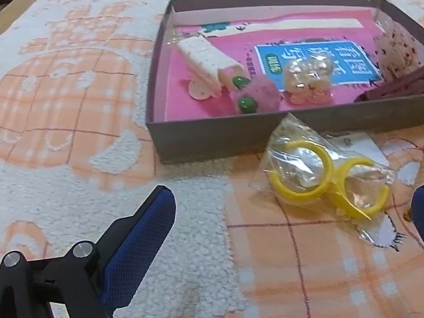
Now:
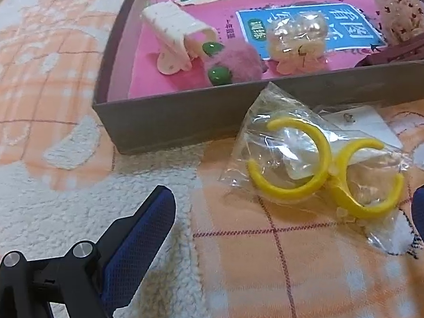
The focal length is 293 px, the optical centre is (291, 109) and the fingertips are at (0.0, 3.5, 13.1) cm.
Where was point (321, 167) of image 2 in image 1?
[325, 178]
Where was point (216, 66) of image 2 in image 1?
[244, 97]
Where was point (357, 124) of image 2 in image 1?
[354, 146]
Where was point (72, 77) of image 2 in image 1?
[110, 95]
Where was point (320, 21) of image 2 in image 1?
[327, 61]
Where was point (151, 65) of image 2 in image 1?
[183, 90]
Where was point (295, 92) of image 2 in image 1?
[307, 121]
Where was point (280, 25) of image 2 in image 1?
[295, 63]
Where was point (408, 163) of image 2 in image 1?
[392, 178]
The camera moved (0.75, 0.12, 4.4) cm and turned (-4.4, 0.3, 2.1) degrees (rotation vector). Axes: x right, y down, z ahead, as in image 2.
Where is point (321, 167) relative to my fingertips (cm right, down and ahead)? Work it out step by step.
In image 1: (325, 178)
Lens distortion: too large to triangulate
Depth ≈ 12.1 cm
Right of the camera = (x - centre x) × depth / focal length = (321 - 291) × 12.1 / 293 = 1.2 cm
Down from the camera = (y - centre y) × depth / focal length = (167 - 109) × 12.1 / 293 = 2.4 cm
From the fingertips = (right, down, depth) - fingertips = (1.2, 2.4, 12.1) - (0.0, 3.5, 13.1) = (1.2, -1.1, -1.0) cm
If I closed now, would that point be between the fingertips? maybe
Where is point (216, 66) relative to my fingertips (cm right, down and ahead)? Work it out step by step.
In image 1: (244, 97)
Lens distortion: too large to triangulate
Depth ≈ 15.9 cm
Right of the camera = (x - centre x) × depth / focal length = (216 - 291) × 15.9 / 293 = -4.1 cm
Down from the camera = (y - centre y) × depth / focal length = (66 - 109) × 15.9 / 293 = -2.3 cm
From the fingertips = (right, down, depth) - fingertips = (-4.1, -2.3, 15.9) - (0.0, 3.5, 13.1) = (-4.1, -5.8, 2.8) cm
If I closed now, would that point be between the fingertips? no
